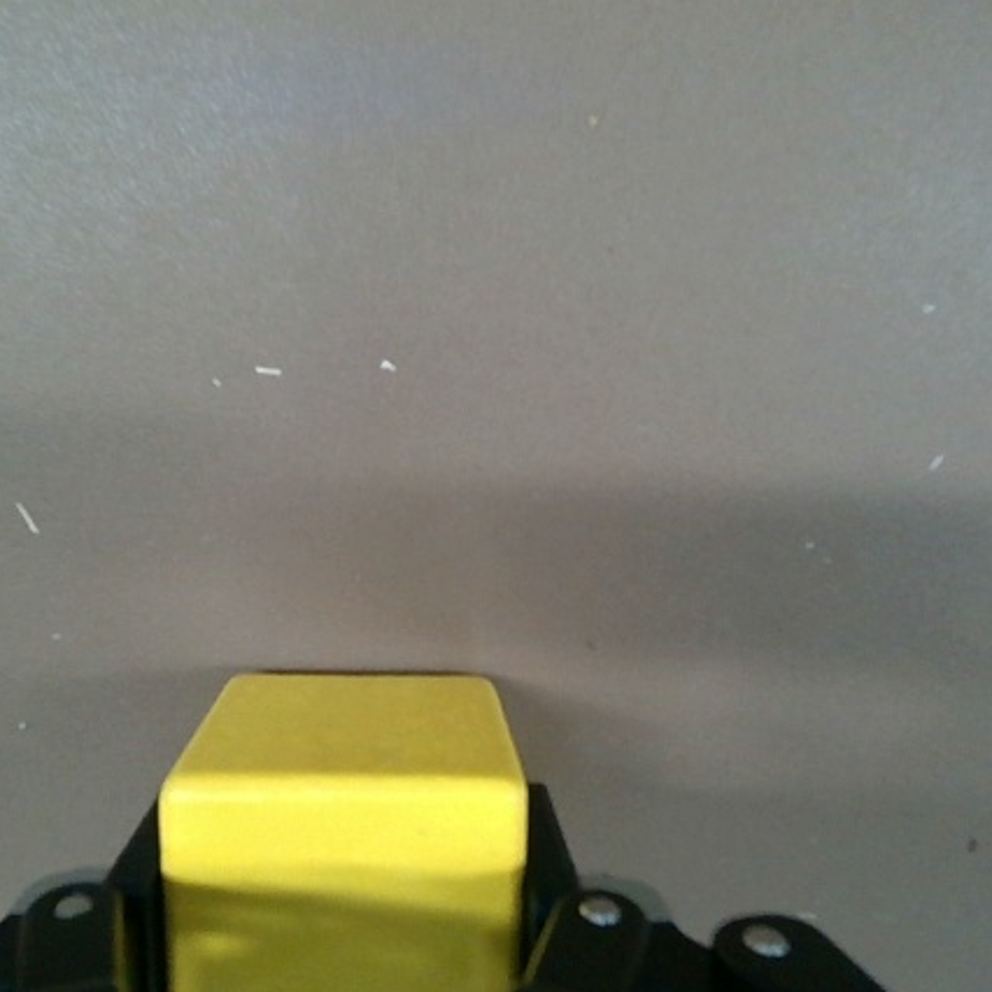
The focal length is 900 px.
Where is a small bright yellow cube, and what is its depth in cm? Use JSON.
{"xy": [341, 813], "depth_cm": 11.9}
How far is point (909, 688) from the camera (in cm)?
16.7
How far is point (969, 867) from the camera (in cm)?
17.3
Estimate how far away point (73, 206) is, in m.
0.160
